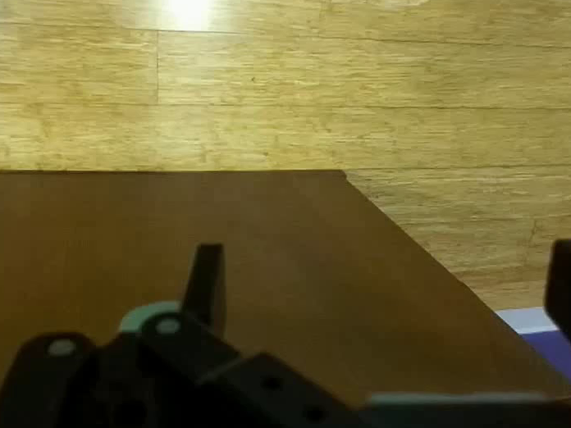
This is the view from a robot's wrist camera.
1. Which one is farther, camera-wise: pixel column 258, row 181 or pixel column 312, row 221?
Pixel column 258, row 181
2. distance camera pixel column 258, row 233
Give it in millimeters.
About 960 mm
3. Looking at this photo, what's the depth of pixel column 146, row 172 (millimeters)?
About 1190 mm
